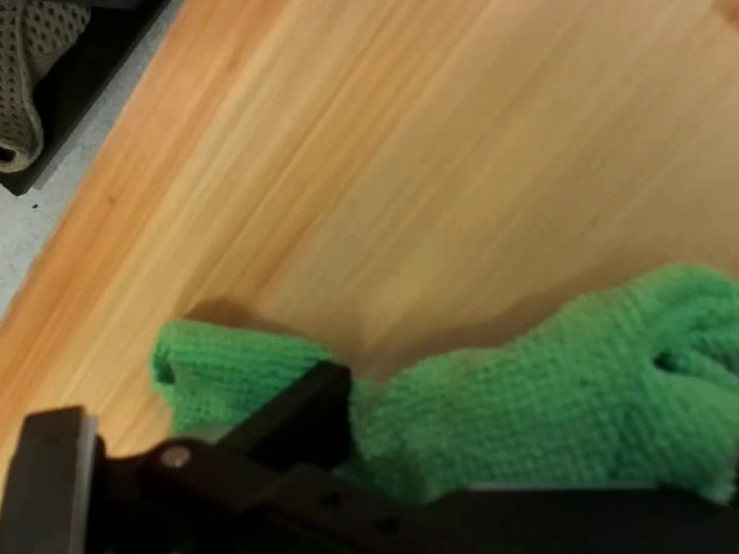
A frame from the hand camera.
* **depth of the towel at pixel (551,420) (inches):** 4.2
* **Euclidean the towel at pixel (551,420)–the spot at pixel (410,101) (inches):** 2.6
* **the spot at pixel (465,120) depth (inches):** 4.8
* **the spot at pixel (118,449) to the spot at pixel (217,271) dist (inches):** 1.9
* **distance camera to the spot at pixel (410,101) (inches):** 4.8
